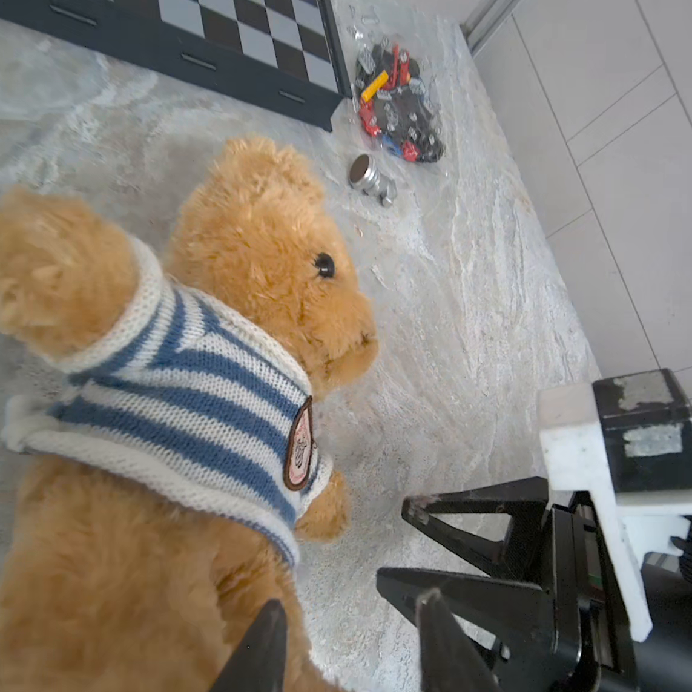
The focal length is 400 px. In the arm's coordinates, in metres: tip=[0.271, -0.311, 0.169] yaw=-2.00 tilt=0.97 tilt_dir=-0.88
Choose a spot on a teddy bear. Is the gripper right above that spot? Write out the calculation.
Teddy bear: pixel (268, 252)
Where the gripper would land: (188, 587)
Error right in the image ≈ -0.008 m (measured parallel to the ground, though from here the point appears right of the landing spot)
Error up in the image ≈ 0.130 m
Image right, in the arm's axes = (cos(yaw), sin(yaw)) = (cos(-2.00), sin(-2.00)) = (-0.416, -0.909)
Image up, in the arm's axes = (-sin(yaw), cos(yaw)) = (0.909, -0.416)
Move = error right · image right + error up · image up = -0.008 · (-0.416, -0.909) + 0.130 · (0.909, -0.416) = (0.121, -0.047) m
Goal = tip + move = (0.271, -0.311) + (0.121, -0.047) = (0.392, -0.358) m
Distance to move = √(0.121² + (-0.047)²) = 0.130 m
Lined up (within 0.02 m)? 0.130 ≥ 0.02, so no
